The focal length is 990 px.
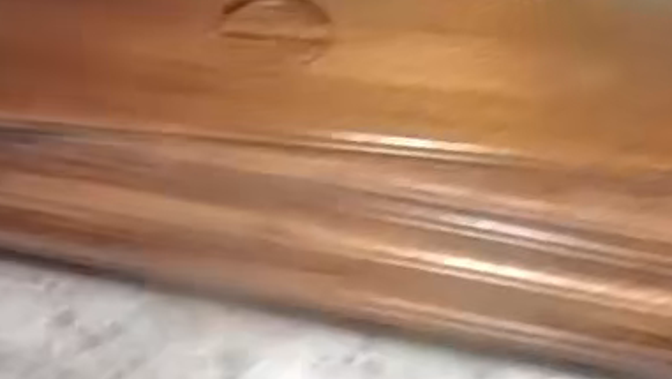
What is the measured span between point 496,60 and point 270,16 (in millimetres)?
146

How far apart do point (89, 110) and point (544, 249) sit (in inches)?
11.17

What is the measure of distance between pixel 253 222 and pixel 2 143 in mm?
160

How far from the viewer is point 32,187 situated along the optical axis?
60.0cm

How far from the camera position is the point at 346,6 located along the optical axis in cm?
64.7

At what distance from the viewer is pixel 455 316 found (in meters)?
0.609

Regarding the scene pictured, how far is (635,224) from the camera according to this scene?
59.0 cm

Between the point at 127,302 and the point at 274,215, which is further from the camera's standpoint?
the point at 127,302

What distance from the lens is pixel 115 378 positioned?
2.065 feet

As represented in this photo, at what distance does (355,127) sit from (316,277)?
0.095 metres

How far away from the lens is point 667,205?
588 mm

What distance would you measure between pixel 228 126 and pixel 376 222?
10.7 centimetres

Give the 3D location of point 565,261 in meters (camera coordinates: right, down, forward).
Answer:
(0.134, 0.043, 0.596)

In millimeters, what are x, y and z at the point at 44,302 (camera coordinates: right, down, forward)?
(-197, 77, 658)

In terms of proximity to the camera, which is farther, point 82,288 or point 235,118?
point 82,288

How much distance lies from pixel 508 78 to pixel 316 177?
0.455 ft

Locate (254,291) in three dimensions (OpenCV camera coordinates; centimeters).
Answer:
(-5.1, 6.4, 62.0)

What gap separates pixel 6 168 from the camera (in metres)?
0.594

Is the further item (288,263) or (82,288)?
(82,288)

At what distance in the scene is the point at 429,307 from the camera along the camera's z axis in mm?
609

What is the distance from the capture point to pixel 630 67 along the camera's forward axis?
634 mm
